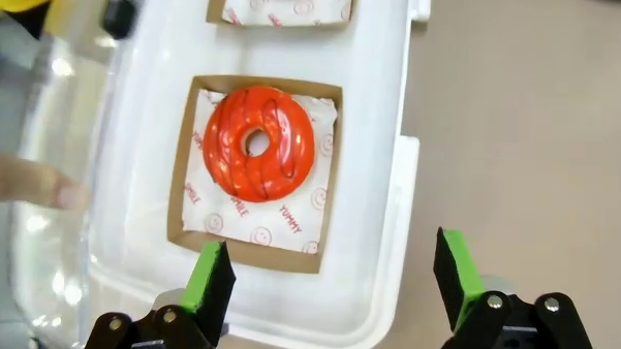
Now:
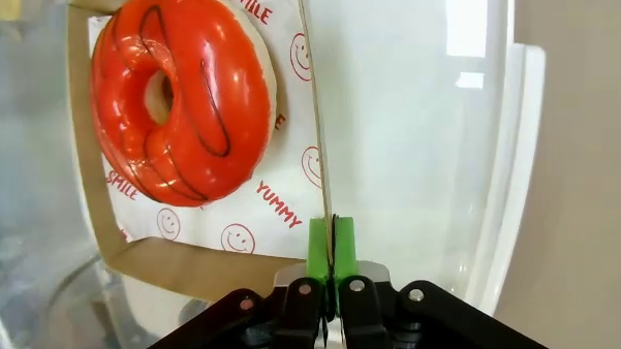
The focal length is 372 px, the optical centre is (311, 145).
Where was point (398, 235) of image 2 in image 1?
[323, 264]
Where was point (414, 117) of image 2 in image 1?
[337, 182]
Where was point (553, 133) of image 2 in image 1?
[432, 196]
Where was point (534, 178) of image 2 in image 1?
[419, 227]
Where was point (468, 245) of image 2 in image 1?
[373, 273]
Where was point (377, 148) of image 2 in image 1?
[312, 201]
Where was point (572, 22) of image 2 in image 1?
[447, 124]
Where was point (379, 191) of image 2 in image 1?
[311, 231]
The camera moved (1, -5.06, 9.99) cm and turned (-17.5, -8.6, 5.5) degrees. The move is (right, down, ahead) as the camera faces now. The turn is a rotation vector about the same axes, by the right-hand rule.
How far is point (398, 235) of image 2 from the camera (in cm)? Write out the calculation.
In image 1: (323, 264)
Lens distortion: small
Corrected for the turn = (323, 264) rotated by (17.5, 8.6, -5.5) degrees = (384, 143)
Shift in y = 143 - 235 = -92 px
Pixels from centre = 143 - 145 = -2 px
Depth = (focal length * move down - pixels from centre * move ahead) / shift = (372 * (-5.06) - (-2) * 9.99) / (-92) = (-1882.32 - (-19.98)) / (-92) = -1862.34 / (-92) = 20.2 cm
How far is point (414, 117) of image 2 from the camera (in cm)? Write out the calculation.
In image 1: (337, 182)
Lens distortion: small
Corrected for the turn = (337, 182) rotated by (17.5, 8.6, -5.5) degrees = (393, 61)
Shift in y = 61 - 117 = -56 px
Pixels from centre = 61 - 145 = -84 px
Depth = (focal length * move down - pixels from centre * move ahead) / shift = (372 * (-5.06) - (-84) * 9.99) / (-56) = (-1882.32 - (-839.16)) / (-56) = -1043.16 / (-56) = 18.6 cm
